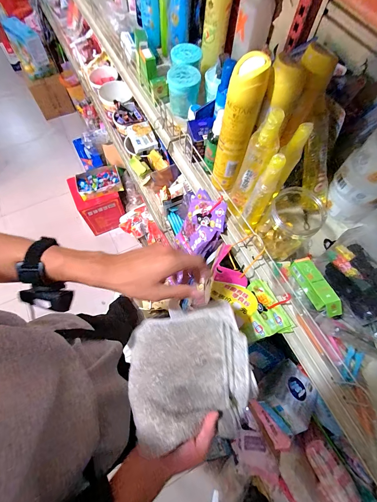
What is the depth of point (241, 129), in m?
0.40
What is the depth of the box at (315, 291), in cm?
41.9
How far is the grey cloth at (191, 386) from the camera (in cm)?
37.1
